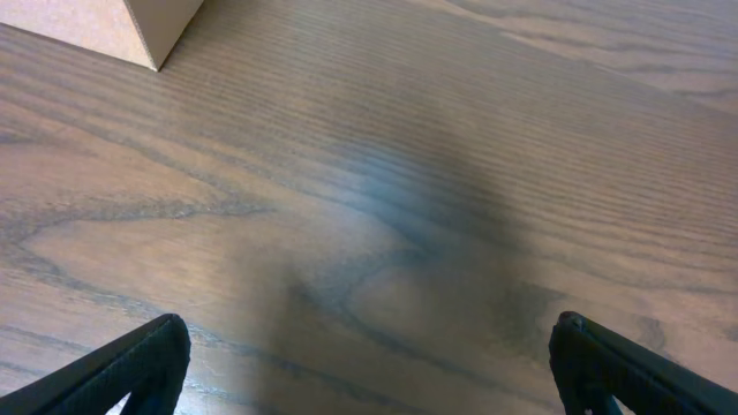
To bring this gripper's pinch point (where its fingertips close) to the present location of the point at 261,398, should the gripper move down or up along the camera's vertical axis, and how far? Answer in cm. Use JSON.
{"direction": "down", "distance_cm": 4.4}

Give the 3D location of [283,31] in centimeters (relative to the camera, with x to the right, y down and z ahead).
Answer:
(-5.1, -10.8, 23.0)

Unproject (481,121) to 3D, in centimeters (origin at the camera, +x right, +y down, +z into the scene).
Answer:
(7.2, -5.2, 23.1)

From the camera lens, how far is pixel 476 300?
185 millimetres

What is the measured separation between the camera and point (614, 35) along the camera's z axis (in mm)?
292

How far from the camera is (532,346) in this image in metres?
0.18

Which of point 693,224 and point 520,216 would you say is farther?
point 693,224

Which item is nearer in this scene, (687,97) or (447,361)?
(447,361)

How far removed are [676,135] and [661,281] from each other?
0.381ft

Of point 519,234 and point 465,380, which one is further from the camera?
point 519,234

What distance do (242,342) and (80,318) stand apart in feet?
0.22

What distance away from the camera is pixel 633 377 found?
6.4 centimetres

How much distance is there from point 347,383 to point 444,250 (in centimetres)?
7.9

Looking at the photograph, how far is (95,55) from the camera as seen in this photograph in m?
0.20

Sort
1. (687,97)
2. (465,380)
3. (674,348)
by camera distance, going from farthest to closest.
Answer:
(687,97), (674,348), (465,380)

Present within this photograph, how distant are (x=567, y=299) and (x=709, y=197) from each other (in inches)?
5.44

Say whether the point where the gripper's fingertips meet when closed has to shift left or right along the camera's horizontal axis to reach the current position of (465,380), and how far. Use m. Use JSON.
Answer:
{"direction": "right", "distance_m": 0.045}

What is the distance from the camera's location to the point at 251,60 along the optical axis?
217 mm

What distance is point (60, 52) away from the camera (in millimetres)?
196

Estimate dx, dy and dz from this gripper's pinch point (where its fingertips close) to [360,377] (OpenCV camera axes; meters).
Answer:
(-0.002, 0.040, 0.067)

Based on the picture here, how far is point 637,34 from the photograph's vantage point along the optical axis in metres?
0.30

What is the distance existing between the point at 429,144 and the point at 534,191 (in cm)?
6.7

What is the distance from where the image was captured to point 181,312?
0.16 m

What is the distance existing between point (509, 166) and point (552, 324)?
0.296 feet

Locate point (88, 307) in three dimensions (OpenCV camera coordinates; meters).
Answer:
(-0.115, 0.042, 0.153)

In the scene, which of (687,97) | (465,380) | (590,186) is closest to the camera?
(465,380)

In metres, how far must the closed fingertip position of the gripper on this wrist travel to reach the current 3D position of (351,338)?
0.08
